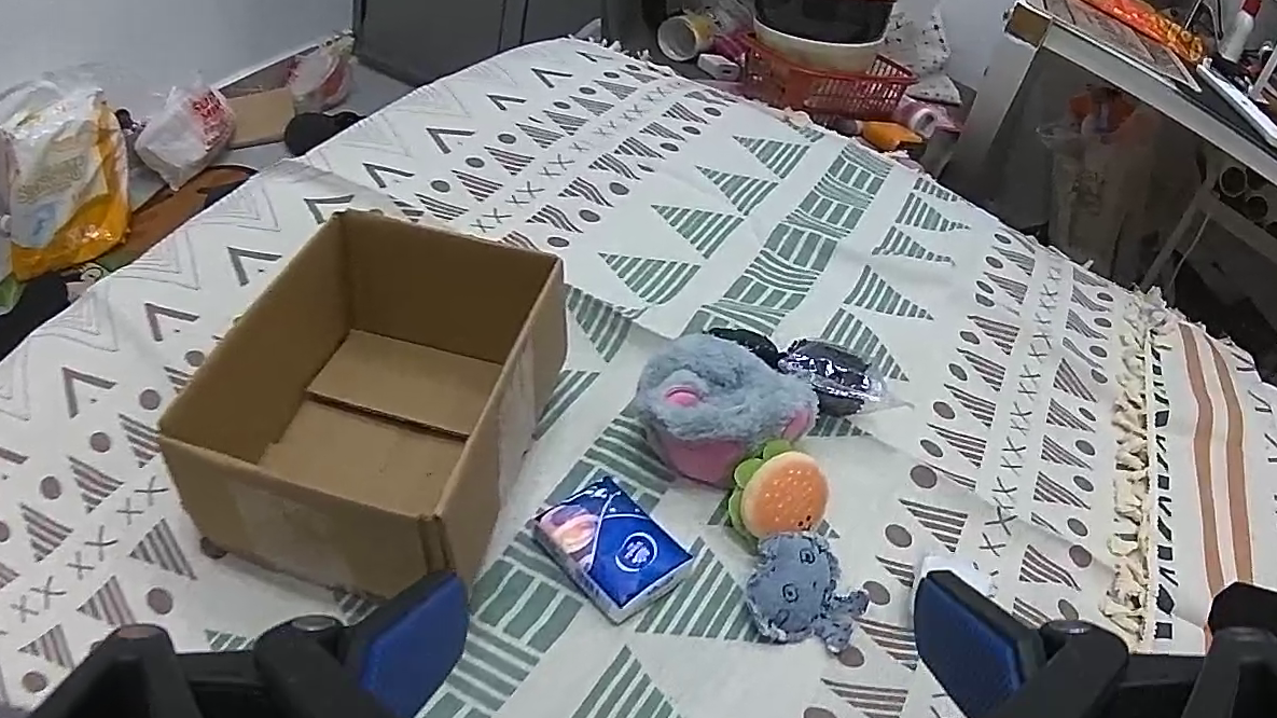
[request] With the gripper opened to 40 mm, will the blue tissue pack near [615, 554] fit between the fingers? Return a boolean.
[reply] False
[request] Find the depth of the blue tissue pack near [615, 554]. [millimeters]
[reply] About 394 mm
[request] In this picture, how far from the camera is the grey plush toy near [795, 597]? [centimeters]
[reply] About 39.9 cm
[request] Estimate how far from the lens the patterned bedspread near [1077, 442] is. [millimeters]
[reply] About 568 mm
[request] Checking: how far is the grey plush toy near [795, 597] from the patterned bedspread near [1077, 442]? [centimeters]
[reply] About 30.2 cm
